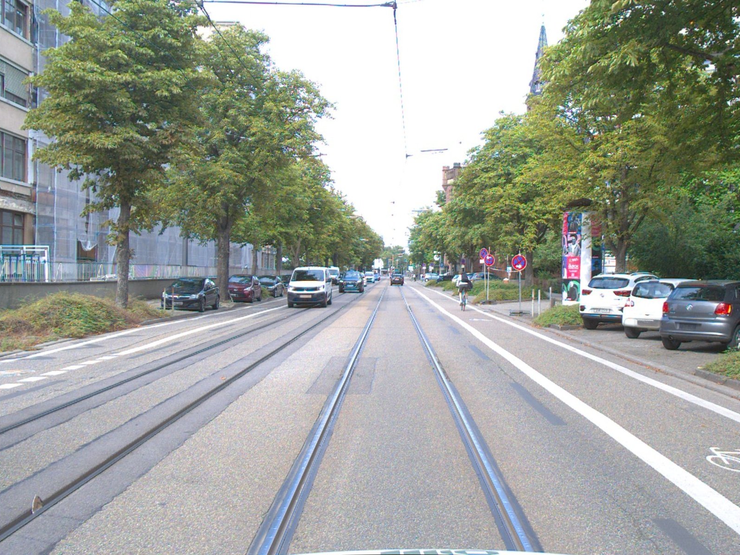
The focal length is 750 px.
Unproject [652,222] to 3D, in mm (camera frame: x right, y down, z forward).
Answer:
(11846, -2189, 30839)

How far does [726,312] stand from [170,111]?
58.0ft

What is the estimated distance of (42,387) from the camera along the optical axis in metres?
10.3

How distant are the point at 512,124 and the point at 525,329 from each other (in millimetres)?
25465

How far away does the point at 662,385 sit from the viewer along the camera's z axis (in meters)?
10.7

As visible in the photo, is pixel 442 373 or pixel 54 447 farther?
pixel 442 373

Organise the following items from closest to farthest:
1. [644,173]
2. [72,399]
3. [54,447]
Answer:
[54,447]
[72,399]
[644,173]

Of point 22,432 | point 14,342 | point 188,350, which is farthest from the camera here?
point 14,342

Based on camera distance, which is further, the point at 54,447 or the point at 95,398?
the point at 95,398

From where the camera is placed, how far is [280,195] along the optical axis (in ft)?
154

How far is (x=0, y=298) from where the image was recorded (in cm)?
2453

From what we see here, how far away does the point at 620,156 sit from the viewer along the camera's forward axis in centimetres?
2294

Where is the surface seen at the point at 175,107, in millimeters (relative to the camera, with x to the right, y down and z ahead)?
(-6555, -5481, 25521)

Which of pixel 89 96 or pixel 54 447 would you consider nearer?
pixel 54 447

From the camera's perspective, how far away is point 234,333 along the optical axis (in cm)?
1914

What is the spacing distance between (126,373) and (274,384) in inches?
100

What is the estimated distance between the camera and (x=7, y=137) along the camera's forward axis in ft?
144

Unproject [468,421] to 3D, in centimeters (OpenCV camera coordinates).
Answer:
(104, 145, 784)

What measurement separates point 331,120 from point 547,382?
2718 centimetres

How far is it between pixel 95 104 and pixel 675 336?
1683 centimetres

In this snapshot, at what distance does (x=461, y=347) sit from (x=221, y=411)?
8.48 meters

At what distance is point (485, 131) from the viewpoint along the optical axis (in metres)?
46.4

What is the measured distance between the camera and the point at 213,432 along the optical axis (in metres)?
7.23
